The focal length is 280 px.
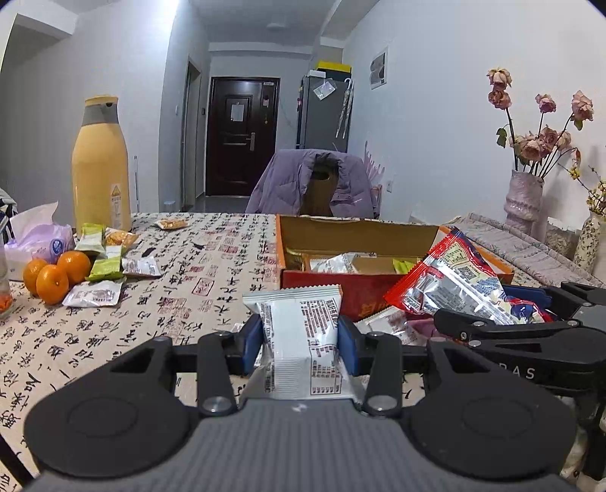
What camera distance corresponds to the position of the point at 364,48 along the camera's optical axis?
232.7 cm

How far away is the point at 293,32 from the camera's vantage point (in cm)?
318.2

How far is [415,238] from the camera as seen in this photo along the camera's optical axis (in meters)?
0.52

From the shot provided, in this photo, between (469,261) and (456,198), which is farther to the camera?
(456,198)

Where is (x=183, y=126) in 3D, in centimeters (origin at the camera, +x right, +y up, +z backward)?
(-153.0, 164.2, -322.9)

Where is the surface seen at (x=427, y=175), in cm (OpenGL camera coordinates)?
(75.0, 45.6, -151.9)

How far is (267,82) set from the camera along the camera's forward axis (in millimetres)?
4131

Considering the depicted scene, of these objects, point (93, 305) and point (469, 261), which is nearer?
point (469, 261)

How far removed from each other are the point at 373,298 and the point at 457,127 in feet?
4.37

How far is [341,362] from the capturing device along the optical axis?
125mm

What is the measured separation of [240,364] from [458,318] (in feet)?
0.47

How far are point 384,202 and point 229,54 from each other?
381.7cm

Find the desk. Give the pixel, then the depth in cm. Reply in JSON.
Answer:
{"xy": [114, 341], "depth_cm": 23.9}

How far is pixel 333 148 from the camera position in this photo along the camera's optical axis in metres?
3.07

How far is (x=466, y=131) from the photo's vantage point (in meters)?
1.11

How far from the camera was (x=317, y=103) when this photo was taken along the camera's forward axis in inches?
112.29

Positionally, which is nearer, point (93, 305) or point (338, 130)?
point (93, 305)

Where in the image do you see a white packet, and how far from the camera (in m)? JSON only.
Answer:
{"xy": [299, 333], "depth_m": 0.136}

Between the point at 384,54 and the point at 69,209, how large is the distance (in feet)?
11.50
